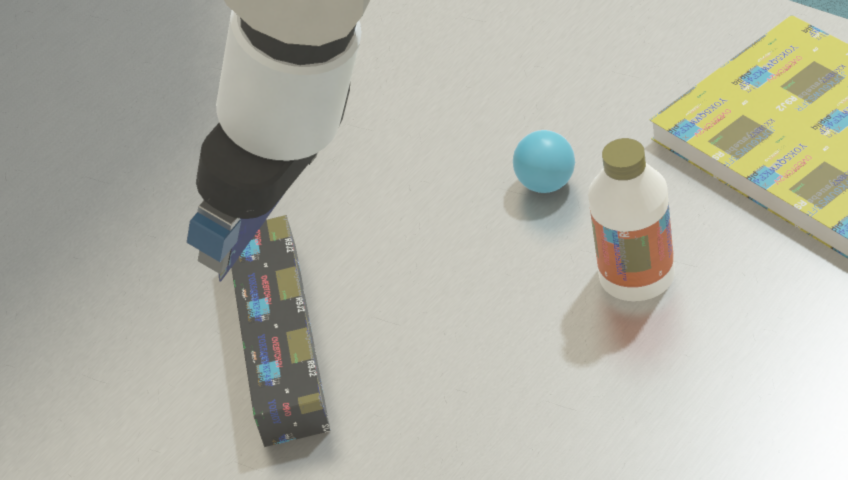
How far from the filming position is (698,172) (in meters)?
1.465

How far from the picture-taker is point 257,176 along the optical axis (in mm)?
1042

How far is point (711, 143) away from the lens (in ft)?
4.769

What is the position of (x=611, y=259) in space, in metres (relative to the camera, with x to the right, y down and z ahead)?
(0.136, 0.014, 1.356)

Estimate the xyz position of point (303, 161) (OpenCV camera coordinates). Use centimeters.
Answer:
(-6.9, -4.5, 107.7)

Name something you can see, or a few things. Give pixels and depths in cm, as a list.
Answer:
- ball (543, 161): 144.1 cm

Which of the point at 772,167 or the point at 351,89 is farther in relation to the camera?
the point at 351,89

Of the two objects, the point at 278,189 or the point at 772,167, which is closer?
the point at 278,189

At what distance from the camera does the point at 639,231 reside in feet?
4.359

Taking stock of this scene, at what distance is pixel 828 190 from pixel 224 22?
591 mm

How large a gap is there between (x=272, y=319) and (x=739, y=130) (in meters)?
0.394

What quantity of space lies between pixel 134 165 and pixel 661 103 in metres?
0.444

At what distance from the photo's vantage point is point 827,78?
58.46 inches

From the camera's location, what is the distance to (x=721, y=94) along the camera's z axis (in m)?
1.491

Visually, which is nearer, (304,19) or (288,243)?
(304,19)

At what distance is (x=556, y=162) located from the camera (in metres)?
1.442

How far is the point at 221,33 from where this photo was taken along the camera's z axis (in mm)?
1687

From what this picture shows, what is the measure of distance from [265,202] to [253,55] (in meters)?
0.100
